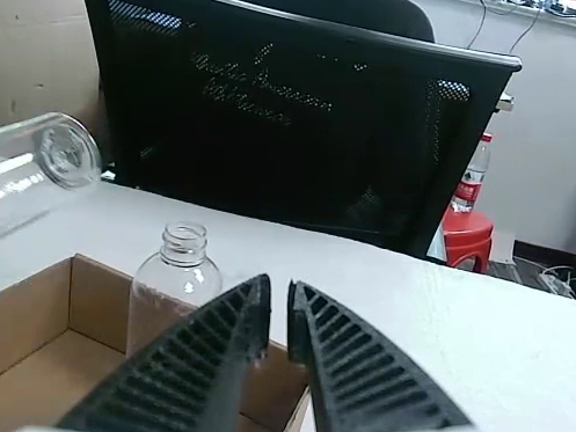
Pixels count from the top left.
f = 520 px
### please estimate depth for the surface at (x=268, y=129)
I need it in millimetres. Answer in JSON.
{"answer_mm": 662}

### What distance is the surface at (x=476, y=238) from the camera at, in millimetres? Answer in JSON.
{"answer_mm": 1660}

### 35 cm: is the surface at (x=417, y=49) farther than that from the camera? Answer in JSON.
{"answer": true}

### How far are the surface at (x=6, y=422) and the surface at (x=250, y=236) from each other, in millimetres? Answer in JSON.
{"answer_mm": 238}

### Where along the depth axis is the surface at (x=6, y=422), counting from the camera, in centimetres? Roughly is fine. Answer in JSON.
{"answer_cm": 26}

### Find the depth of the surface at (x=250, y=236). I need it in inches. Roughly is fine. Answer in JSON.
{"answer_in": 18}

